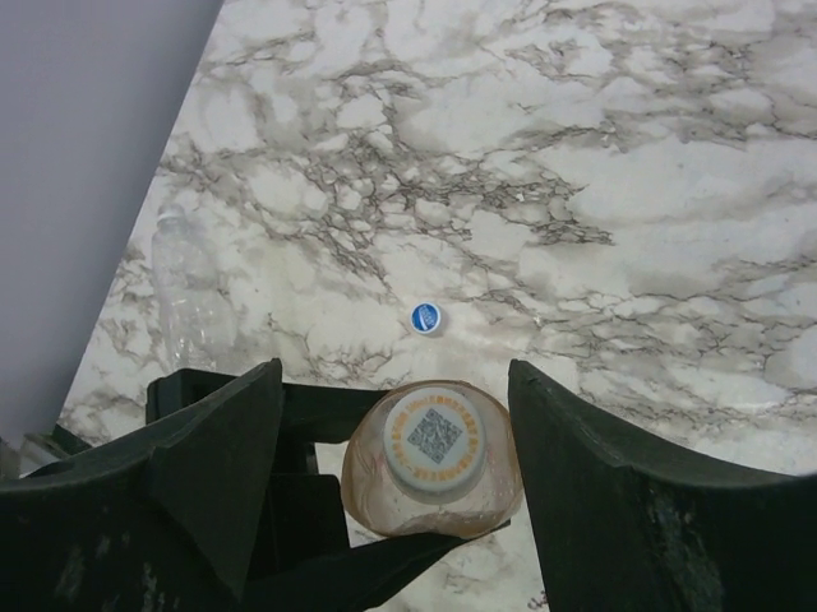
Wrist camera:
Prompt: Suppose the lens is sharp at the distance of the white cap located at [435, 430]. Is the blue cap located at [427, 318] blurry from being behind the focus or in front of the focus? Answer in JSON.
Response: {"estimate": "behind the focus"}

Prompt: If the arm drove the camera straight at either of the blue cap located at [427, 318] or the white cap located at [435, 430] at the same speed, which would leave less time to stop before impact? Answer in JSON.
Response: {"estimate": "the white cap"}

